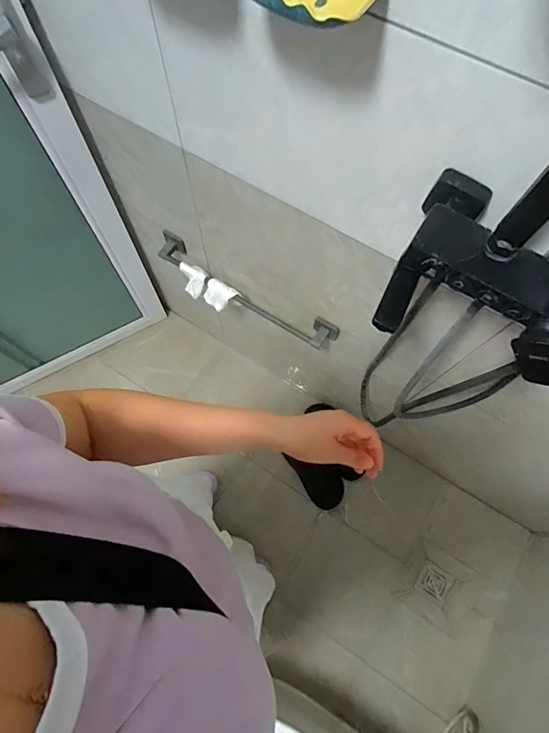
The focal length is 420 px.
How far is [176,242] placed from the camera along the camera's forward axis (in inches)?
40.53

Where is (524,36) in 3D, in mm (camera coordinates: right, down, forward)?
(200, -265, 333)

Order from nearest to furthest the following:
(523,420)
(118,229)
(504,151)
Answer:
(504,151)
(523,420)
(118,229)

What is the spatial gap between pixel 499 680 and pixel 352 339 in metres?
1.035

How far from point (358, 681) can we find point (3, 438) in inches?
57.55

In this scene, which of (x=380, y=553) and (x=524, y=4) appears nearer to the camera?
(x=524, y=4)

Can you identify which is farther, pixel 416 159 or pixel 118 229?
pixel 118 229

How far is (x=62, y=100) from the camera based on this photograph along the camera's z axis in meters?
0.735

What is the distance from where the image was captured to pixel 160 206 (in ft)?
3.237

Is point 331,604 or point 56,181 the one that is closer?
point 56,181

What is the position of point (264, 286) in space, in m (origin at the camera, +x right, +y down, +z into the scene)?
(-0.025, -0.191, 0.994)

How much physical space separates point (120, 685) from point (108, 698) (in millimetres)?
10

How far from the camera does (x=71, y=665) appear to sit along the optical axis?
0.580 ft

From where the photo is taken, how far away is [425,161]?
483 millimetres

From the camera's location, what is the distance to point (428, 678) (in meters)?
1.280

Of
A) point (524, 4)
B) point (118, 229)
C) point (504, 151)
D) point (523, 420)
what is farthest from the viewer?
point (118, 229)

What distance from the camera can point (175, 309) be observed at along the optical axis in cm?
146.2

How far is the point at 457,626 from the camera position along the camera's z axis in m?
1.319

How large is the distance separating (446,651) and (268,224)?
4.444 ft

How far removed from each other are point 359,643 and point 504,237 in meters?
1.345

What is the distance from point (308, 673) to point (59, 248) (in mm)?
1448

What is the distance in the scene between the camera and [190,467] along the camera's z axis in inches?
55.76

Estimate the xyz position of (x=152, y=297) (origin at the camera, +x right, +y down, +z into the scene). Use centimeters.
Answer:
(-42.7, -24.2, 145.1)
